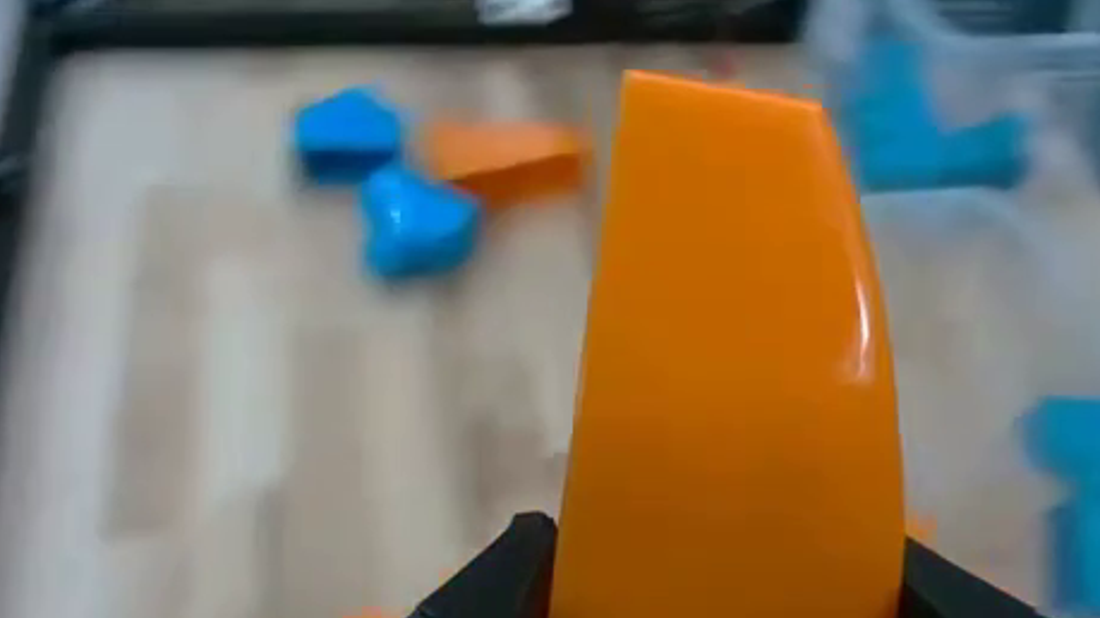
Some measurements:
Query: From this photo, how wide is the blue block near [420, 211]? Use cm.
Result: 6.4 centimetres
Query: Give an estimate of the distance between the blue block near [420, 211] and the orange block near [729, 549]. Use cm.
Result: 40.9 centimetres
Query: Estimate depth: the blue block near [420, 211]. Use cm.
Result: 44.7 centimetres
